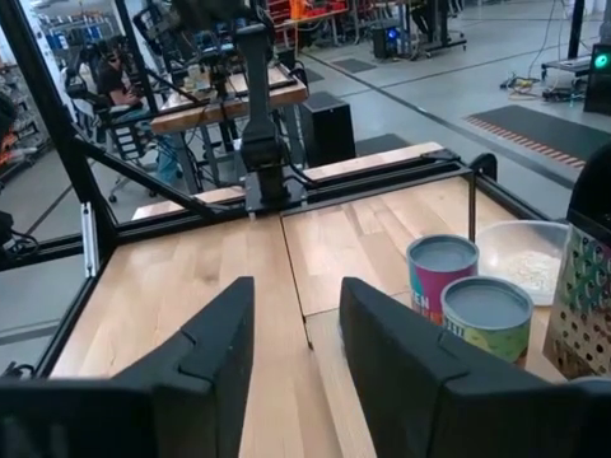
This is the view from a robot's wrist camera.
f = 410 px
The can at (488, 305) sits on which side of the fingers, left or right? Answer in a sentence.
I'm going with right.

camera image wise should i go up or down to be aiming at the can at (488, 305)
Answer in a sentence.
Head down to aim at the can at (488, 305).

Would the hand remain short of the can at (488, 305) following a 300 millimeters forward move along its axis?
No

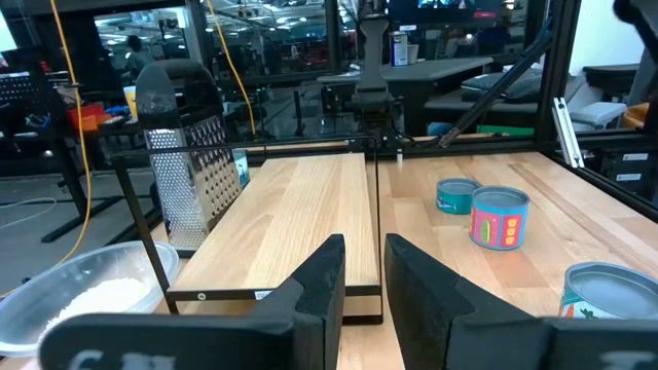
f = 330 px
The teal can sits on which side of the fingers, left or right? Answer in a sentence.
I'm going with right.

Would the hand remain short of the teal can following a 800 millimeters forward move along its axis?
No

